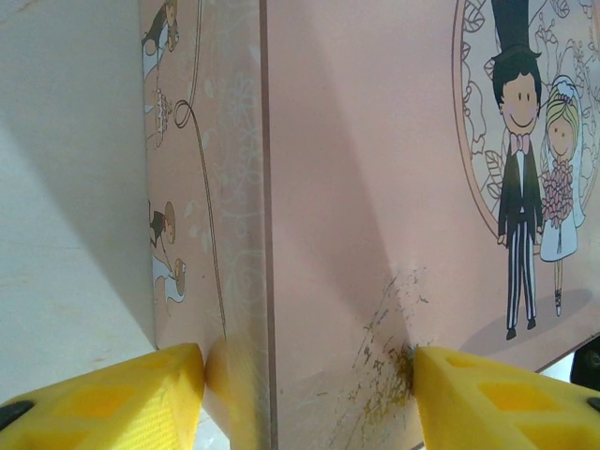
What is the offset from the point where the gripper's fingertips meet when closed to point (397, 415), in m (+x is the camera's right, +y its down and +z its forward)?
(0.023, 0.014, 0.000)

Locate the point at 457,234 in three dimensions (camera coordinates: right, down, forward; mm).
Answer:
(44, 3, 104)

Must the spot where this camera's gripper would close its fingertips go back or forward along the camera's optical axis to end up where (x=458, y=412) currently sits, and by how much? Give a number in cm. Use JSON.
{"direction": "back", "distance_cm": 2.8}

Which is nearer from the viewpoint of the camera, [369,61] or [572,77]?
[369,61]

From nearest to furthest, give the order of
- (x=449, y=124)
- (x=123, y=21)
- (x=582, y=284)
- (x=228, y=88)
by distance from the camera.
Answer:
(x=228, y=88)
(x=449, y=124)
(x=123, y=21)
(x=582, y=284)

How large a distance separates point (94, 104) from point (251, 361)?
9.8cm

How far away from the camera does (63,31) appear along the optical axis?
0.372 ft

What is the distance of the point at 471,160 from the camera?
0.106 metres

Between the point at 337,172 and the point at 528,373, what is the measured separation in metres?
0.056

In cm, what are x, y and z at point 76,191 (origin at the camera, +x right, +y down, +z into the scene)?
(-7.2, -1.0, 11.7)

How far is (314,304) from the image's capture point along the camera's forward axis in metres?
0.080

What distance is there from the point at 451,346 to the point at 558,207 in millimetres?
76

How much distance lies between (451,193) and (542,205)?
0.055 meters

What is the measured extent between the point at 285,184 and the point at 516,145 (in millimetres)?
87

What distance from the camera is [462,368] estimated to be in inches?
2.94

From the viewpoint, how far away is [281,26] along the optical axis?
0.071m

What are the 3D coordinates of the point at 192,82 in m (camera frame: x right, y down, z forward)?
(-0.027, -0.035, 0.092)

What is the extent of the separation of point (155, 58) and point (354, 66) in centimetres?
7.0

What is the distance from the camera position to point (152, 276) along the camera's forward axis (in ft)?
0.430

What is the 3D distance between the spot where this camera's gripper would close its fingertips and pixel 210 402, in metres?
0.027

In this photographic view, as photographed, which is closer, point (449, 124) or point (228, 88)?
point (228, 88)

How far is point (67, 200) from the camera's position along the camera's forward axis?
11.6 cm

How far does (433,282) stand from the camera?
0.100 meters

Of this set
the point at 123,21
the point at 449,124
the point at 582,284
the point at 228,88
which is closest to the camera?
the point at 228,88

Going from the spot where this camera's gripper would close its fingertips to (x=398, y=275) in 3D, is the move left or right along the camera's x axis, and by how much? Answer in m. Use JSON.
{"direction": "right", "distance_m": 0.023}

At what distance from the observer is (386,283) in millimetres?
90
